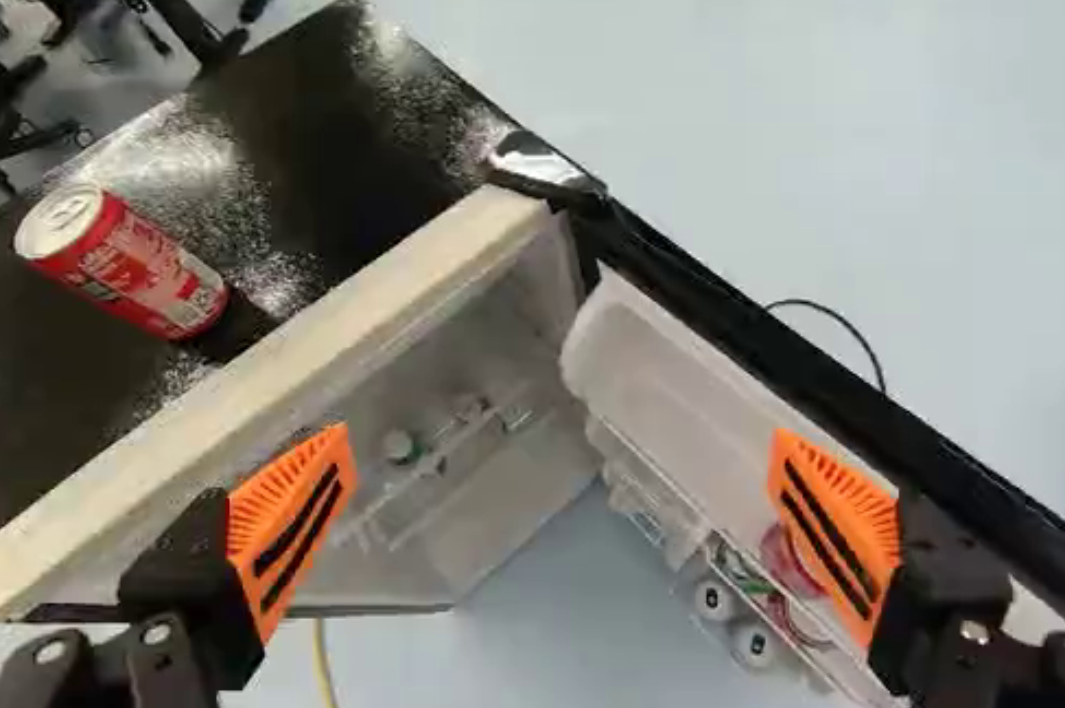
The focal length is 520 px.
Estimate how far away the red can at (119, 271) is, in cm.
31.8
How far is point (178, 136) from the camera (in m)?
0.494
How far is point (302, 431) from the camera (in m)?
0.368
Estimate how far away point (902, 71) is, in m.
1.472
